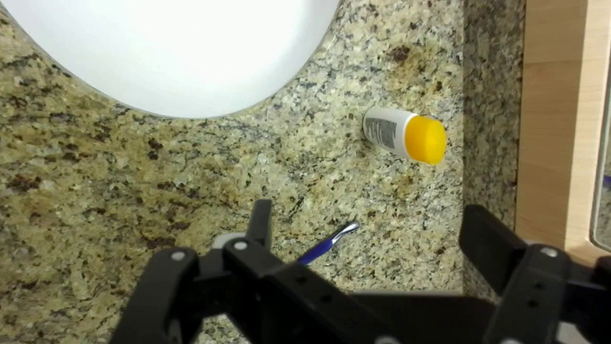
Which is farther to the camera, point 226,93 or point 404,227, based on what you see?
point 404,227

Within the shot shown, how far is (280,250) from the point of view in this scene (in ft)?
1.319

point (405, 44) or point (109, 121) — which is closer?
point (109, 121)

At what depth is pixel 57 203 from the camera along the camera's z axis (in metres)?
0.333

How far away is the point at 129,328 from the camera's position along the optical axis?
7.9 centimetres

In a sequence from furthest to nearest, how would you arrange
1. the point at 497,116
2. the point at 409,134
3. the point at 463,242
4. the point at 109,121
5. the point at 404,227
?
the point at 404,227 > the point at 497,116 > the point at 109,121 > the point at 409,134 > the point at 463,242

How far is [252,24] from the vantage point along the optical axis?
0.336 m

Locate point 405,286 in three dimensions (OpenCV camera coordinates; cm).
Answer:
(13.2, 14.9, 46.2)

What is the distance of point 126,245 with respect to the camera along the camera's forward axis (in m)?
0.359

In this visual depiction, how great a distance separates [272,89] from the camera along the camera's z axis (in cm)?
35.6

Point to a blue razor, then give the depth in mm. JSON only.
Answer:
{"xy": [321, 248], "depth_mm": 406}

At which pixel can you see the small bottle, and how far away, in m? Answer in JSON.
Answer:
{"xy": [389, 131], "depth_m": 0.325}

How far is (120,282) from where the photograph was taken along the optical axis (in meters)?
0.367

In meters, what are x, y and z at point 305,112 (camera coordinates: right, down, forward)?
(0.000, -0.065, 0.367)

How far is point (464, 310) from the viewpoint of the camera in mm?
90

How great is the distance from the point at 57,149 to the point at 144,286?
297 mm

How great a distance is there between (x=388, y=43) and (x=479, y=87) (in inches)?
4.40

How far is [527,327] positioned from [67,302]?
42.0 centimetres

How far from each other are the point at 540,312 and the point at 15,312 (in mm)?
448
